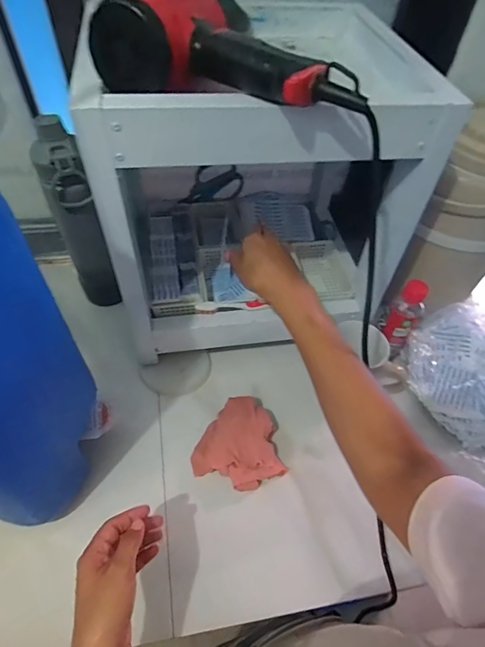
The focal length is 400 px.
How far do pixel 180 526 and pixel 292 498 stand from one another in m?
0.146

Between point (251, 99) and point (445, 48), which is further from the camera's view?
point (445, 48)

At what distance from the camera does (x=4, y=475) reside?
1.163 feet

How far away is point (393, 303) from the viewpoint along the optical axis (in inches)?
23.12

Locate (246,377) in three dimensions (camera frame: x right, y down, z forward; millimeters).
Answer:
(7, 86, 598)

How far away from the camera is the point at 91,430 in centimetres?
45.9

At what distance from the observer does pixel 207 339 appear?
578 mm

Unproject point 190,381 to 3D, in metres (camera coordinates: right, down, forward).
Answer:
(-0.079, 0.091, 0.594)

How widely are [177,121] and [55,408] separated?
0.932 feet

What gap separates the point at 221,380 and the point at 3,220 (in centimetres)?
38.2

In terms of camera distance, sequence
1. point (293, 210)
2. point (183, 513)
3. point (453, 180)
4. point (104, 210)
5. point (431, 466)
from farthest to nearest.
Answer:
point (293, 210) → point (453, 180) → point (183, 513) → point (104, 210) → point (431, 466)

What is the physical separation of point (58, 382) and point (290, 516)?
32.2 cm

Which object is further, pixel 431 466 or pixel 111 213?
pixel 111 213

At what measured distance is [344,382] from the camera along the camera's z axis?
0.382 metres

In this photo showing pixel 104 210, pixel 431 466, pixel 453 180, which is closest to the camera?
pixel 431 466

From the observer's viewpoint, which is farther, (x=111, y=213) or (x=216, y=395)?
(x=216, y=395)

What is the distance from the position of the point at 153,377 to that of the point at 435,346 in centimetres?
43.8

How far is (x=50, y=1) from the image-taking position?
0.488m

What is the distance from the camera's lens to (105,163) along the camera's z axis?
1.209 ft

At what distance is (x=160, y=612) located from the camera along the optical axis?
0.413 m

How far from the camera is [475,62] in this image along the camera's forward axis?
591 millimetres

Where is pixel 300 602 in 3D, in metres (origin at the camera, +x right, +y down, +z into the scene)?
(0.069, 0.329, 0.434)

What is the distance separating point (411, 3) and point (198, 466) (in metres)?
0.686
